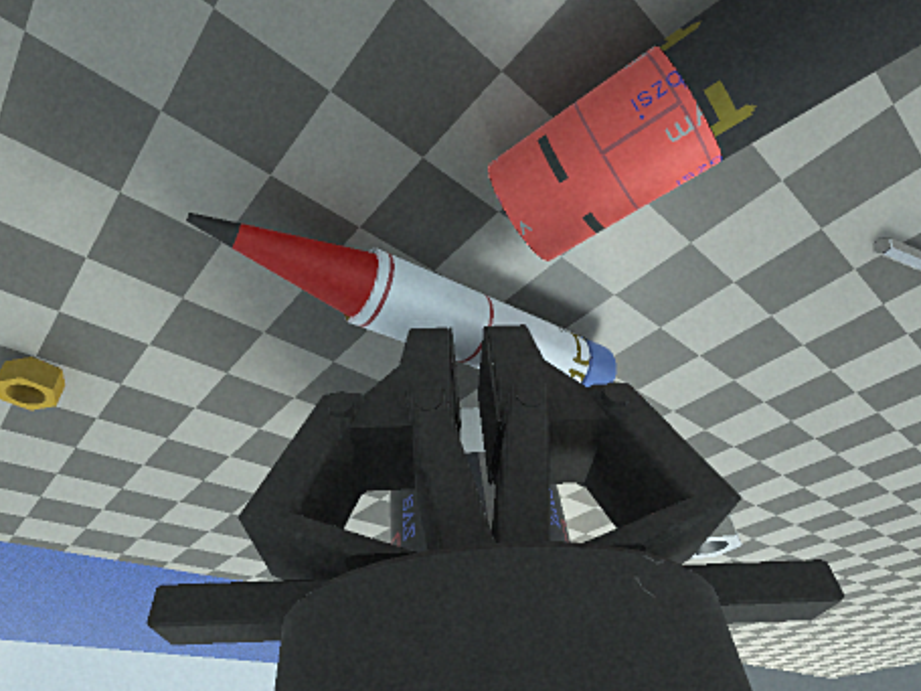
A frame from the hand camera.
**Question:** The battery at pixel [729, 86] left of the gripper? Return a boolean.
**Answer:** False

**Question:** Are the gripper and the marker at pixel [403, 296] aligned to within 4.5 cm? Return a boolean.
**Answer:** True

**Question:** How far the fingers are from the nut at pixel [33, 375], in centimetres?
**Answer:** 10.7

**Question:** Tell me the gap between the fingertips and pixel [436, 31]. I need it in centimetres.
**Answer:** 6.4

**Question:** What's the range from the camera to the marker at pixel [403, 296], in centimetres?
**Answer:** 11.2

